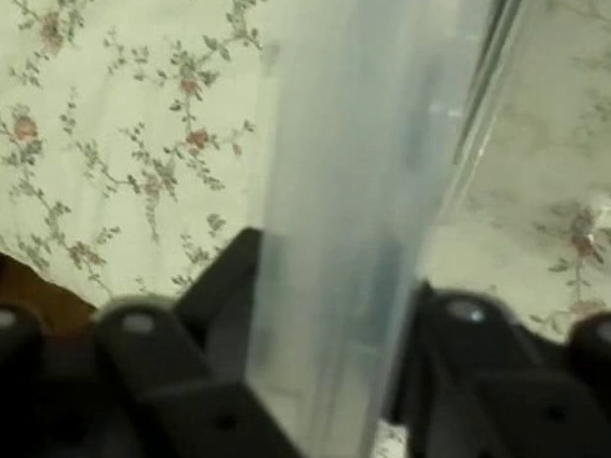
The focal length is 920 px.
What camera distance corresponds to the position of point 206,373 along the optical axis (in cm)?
11.3

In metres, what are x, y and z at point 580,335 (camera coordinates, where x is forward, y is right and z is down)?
(0.132, 0.036, 0.014)

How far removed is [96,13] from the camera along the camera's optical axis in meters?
0.89

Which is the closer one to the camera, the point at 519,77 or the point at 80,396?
the point at 80,396

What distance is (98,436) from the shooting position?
0.387 ft

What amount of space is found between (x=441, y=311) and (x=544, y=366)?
18mm

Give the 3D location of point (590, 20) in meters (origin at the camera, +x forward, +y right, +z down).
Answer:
(0.660, 0.190, -0.144)

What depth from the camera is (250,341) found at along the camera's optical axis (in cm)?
12.3

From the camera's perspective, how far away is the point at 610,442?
10.1 cm

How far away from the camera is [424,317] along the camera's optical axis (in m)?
0.14

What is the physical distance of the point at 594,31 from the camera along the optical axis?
660 millimetres

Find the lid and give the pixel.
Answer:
(375, 18)

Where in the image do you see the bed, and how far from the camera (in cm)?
(88, 18), 89.6 cm

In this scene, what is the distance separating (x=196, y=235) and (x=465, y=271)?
28.3cm

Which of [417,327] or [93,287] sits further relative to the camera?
[93,287]

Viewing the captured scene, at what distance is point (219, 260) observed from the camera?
0.498 feet

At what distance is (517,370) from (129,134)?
825mm

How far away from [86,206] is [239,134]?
0.23 m

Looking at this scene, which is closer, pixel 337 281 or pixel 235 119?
pixel 337 281
